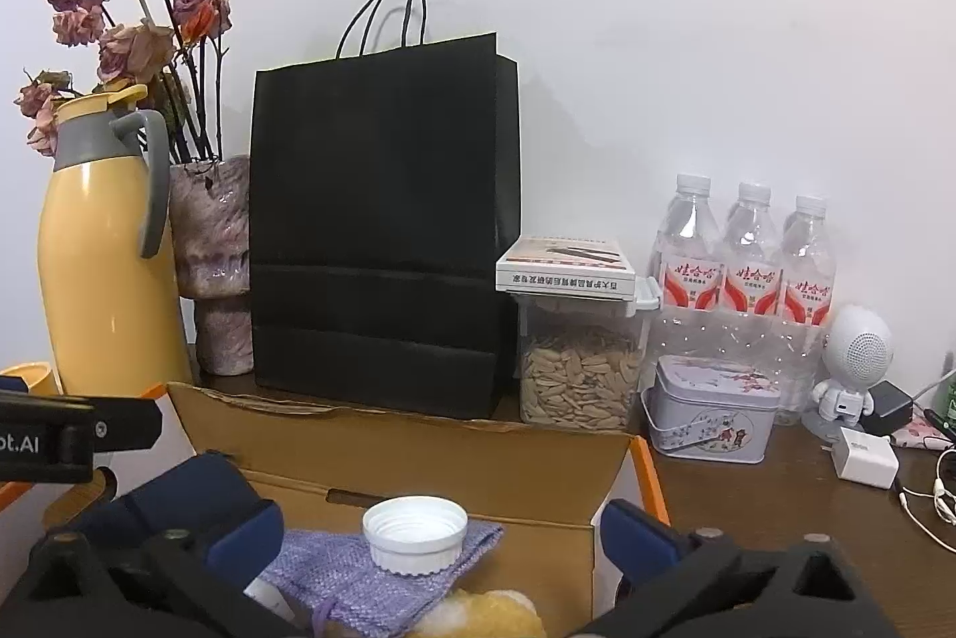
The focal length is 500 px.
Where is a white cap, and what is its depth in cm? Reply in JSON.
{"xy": [415, 533], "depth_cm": 18.4}
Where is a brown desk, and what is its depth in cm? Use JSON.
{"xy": [780, 503], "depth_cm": 30.7}
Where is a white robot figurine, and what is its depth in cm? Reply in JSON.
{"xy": [853, 363], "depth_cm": 35.8}
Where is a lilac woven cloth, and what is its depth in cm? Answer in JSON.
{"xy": [352, 577], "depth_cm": 17.5}
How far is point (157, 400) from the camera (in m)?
0.319
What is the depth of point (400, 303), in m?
0.428
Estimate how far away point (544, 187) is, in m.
0.460
